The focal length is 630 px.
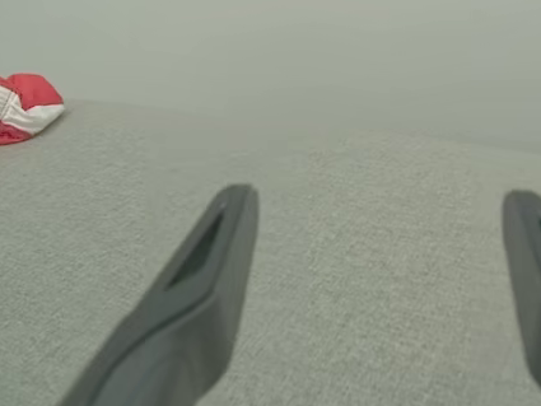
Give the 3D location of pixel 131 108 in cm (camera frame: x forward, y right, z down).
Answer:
(57.1, -11.6, -8.2)

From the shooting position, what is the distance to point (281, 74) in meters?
0.829

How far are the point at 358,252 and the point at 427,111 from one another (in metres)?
0.482

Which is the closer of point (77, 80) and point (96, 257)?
point (96, 257)

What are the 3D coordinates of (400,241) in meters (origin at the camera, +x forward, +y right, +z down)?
(0.297, 0.063, 0.018)

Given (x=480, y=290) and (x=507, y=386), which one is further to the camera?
(x=480, y=290)

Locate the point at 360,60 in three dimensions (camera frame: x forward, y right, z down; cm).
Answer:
(75.2, 11.0, -17.4)

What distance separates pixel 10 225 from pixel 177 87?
1.942 feet

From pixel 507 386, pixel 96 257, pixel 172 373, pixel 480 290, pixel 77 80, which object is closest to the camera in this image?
pixel 172 373

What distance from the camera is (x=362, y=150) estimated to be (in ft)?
1.352

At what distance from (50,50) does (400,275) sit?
0.925m

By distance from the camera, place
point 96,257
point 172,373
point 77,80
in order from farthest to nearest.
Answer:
point 77,80, point 96,257, point 172,373

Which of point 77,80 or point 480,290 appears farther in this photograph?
point 77,80

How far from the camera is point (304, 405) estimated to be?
215 millimetres

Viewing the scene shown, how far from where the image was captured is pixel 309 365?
232 mm

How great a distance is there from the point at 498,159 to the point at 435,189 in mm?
61

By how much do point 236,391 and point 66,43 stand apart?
91.2 centimetres

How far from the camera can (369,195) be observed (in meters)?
0.345

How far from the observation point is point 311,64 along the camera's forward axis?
79.4 centimetres

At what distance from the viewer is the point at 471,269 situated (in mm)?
265

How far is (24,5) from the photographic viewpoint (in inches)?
41.08

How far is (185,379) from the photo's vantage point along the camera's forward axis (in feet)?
0.261

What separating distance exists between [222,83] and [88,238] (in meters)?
0.573
